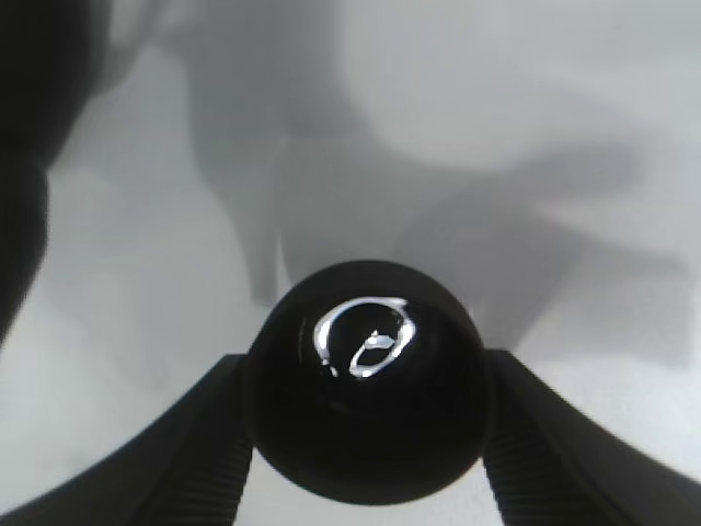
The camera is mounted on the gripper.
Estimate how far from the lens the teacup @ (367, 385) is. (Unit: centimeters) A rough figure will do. 13cm
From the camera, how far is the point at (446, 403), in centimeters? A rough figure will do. 13cm
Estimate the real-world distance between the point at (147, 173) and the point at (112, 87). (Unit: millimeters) 25mm
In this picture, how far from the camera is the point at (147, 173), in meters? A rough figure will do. 0.15m
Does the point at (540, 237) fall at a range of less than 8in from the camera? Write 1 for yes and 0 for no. 1
